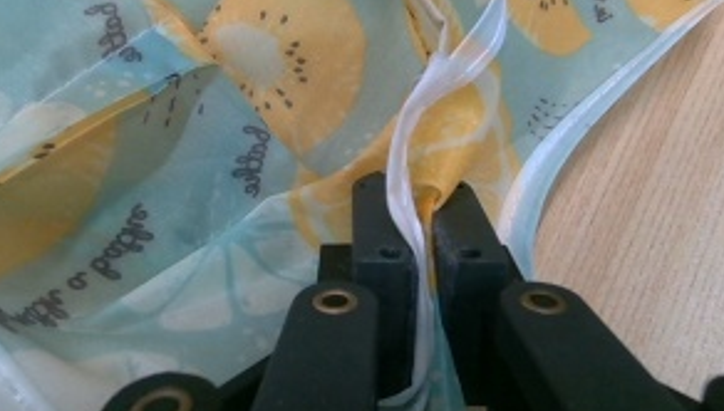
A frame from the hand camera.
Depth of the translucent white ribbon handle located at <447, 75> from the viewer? 9.7 cm
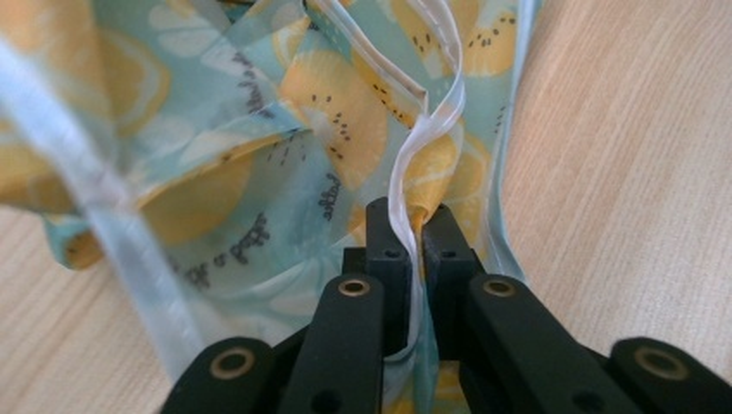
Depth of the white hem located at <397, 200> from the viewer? 9.4 cm
